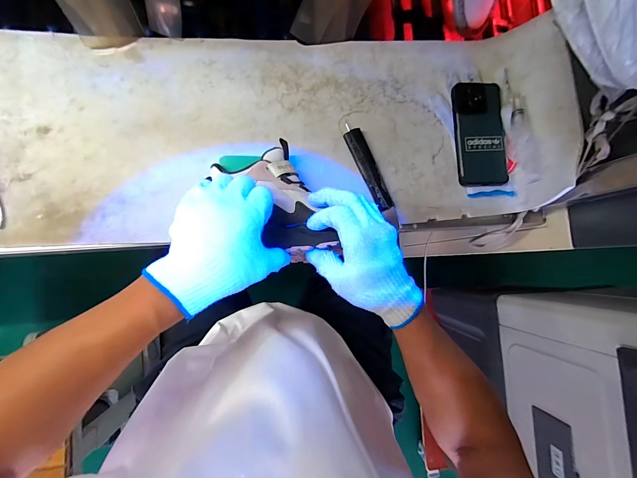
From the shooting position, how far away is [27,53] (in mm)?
419

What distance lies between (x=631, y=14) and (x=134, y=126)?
54.1 cm

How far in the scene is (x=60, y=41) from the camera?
42.5 cm

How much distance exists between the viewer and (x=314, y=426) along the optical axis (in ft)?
0.723

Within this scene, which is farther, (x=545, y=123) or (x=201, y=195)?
(x=545, y=123)

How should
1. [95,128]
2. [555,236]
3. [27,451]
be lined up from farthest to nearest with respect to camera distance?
[555,236]
[95,128]
[27,451]

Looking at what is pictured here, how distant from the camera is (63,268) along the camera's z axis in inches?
45.48

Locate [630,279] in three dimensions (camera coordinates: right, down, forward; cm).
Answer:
(101.1, 13.2, 97.7)

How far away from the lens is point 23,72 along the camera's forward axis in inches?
16.42

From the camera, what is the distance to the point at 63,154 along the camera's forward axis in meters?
0.417

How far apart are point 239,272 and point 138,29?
15.53 inches

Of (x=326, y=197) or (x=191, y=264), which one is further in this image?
(x=326, y=197)

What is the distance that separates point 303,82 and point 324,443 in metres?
0.462

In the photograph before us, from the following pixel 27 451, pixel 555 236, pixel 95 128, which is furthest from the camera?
pixel 555 236

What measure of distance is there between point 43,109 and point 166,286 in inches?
13.60

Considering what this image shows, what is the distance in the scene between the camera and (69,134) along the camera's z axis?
1.382 feet

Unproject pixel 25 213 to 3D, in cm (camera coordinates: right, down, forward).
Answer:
(-38.6, -3.3, 40.2)

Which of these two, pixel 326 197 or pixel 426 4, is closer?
pixel 326 197

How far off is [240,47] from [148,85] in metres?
0.145

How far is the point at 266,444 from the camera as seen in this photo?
0.699 feet

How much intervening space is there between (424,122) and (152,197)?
0.428 m

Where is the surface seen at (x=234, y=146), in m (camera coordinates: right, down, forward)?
(-0.122, -0.135, 0.441)

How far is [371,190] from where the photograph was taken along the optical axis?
0.457 meters
